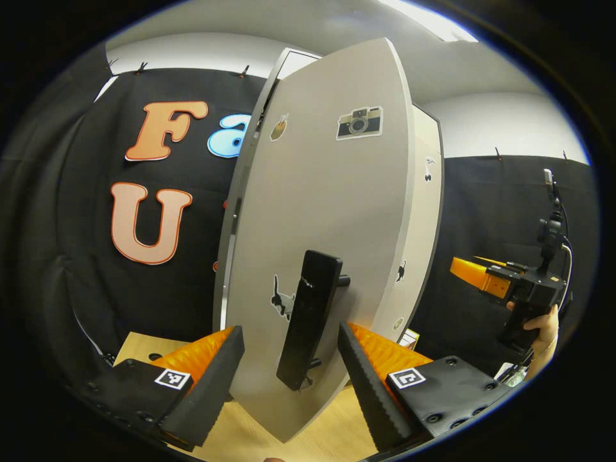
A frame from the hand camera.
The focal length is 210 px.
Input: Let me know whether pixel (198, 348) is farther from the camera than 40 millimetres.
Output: yes
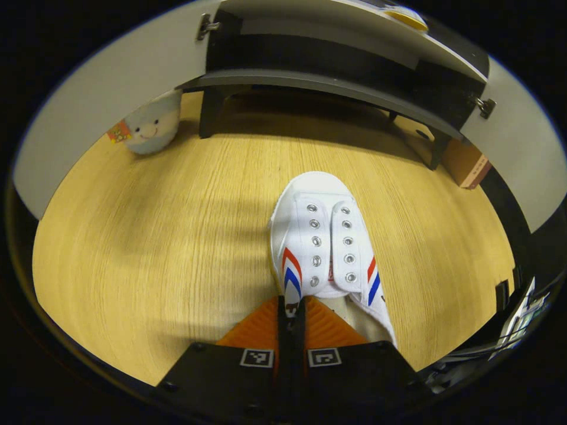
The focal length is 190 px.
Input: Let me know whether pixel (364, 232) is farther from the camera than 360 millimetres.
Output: no
